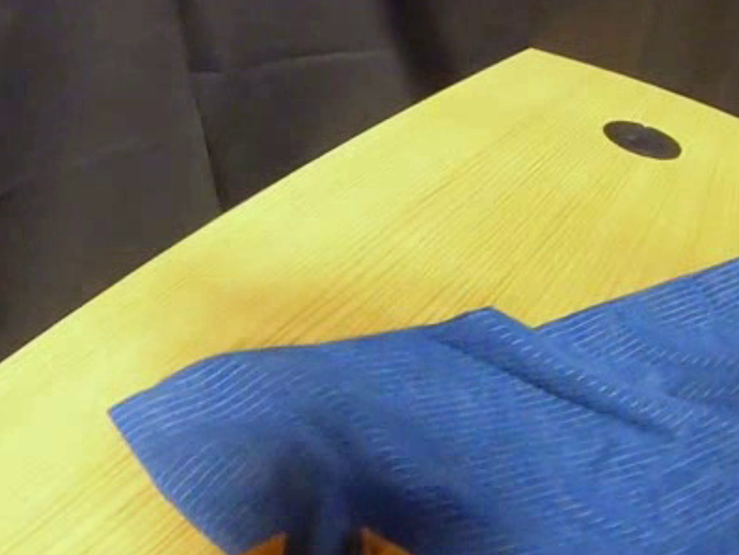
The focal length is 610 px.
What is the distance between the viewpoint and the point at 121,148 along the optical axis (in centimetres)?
55.9

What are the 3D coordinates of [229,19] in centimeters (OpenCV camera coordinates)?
(-13.1, -29.4, 53.0)

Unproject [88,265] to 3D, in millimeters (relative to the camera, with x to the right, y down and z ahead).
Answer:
(-300, -20, 589)

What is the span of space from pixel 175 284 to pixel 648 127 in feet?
1.163

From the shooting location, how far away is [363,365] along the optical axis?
209mm

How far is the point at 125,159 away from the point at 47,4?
0.204m

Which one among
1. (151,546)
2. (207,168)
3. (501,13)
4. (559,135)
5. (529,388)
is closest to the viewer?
(151,546)

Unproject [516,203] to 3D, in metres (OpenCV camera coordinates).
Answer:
(0.079, -0.046, 0.313)

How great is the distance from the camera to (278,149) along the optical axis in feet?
2.104

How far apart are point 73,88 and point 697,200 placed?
52.9cm

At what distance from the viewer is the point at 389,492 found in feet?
0.558

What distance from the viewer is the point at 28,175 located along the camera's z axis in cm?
50.1

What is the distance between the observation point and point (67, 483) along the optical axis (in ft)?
0.571

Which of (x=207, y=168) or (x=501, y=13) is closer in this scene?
(x=501, y=13)

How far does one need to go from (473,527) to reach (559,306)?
0.124 meters

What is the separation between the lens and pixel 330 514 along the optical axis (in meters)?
0.158

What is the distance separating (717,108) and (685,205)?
17.9 cm

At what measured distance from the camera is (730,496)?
0.545ft

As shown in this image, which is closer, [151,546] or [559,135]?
[151,546]

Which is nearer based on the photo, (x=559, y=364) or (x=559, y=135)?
(x=559, y=364)

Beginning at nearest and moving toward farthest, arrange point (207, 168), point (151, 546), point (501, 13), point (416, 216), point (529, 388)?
point (151, 546)
point (529, 388)
point (416, 216)
point (501, 13)
point (207, 168)

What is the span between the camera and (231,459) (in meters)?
0.175

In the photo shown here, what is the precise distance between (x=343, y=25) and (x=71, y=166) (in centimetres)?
31.5
